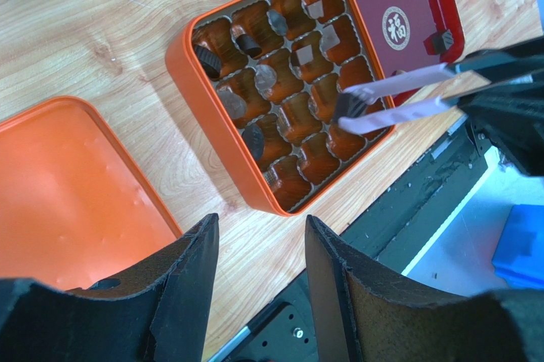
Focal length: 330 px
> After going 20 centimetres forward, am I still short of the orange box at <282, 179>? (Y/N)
N
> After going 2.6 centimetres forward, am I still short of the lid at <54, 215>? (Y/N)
Y
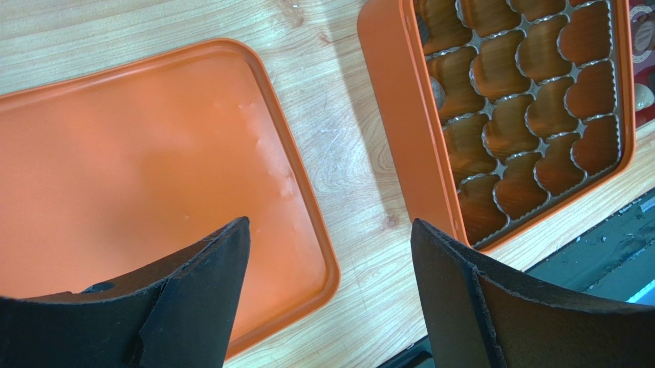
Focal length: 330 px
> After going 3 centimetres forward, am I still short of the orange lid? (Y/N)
Y
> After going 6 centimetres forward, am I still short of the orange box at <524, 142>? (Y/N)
Y
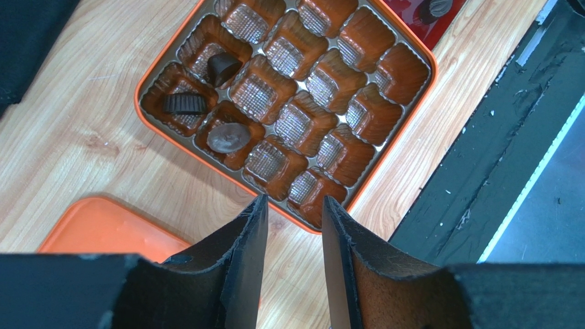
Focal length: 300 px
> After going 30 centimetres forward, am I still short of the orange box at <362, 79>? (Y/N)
N
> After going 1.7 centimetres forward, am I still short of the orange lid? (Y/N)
Y
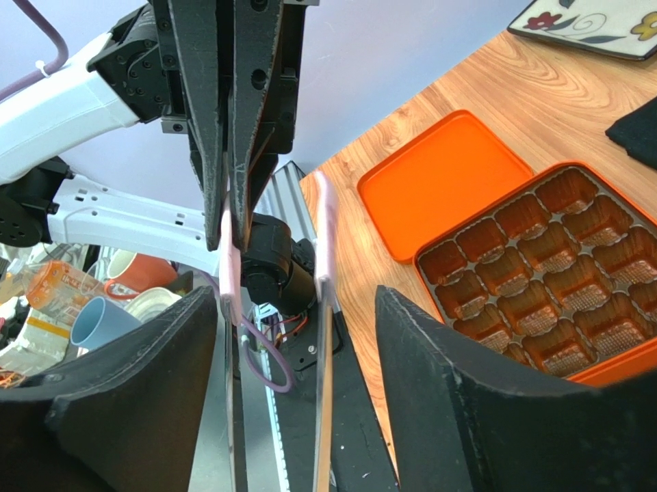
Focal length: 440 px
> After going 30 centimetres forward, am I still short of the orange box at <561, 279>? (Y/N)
N
